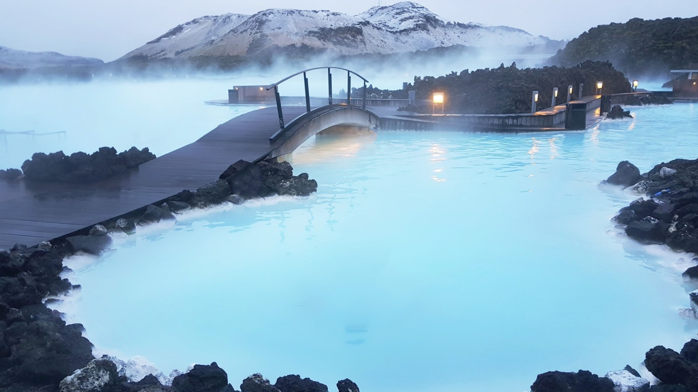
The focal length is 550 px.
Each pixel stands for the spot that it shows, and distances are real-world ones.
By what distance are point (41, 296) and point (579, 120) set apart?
17830 mm

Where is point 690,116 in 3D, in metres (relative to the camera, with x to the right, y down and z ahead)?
(15.16, -3.54, 24.38)

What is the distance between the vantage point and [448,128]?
1865cm

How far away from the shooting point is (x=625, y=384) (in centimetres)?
348

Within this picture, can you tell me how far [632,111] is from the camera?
27801 millimetres

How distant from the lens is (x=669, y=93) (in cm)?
3424

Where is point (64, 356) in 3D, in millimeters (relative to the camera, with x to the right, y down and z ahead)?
(-1870, 1057, 3615)

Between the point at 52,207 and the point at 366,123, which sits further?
the point at 366,123

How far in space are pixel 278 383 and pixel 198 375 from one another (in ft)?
1.68

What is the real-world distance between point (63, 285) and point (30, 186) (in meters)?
3.65

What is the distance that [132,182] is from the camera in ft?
27.4

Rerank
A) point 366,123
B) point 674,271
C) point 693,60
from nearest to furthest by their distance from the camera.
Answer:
point 674,271
point 366,123
point 693,60

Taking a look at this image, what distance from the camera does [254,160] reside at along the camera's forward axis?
9.57 m

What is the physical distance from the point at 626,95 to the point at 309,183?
92.4ft

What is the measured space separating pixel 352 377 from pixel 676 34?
73.3 metres

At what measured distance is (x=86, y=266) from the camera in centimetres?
588

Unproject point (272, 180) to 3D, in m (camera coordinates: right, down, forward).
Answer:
(-1.28, -0.26, 9.25)

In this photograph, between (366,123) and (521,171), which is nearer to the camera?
(521,171)

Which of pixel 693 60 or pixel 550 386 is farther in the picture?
pixel 693 60

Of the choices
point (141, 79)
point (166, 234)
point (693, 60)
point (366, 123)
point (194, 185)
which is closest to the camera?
point (166, 234)

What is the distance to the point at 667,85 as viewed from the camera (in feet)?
152

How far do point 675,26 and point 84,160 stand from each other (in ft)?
260

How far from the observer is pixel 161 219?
719cm
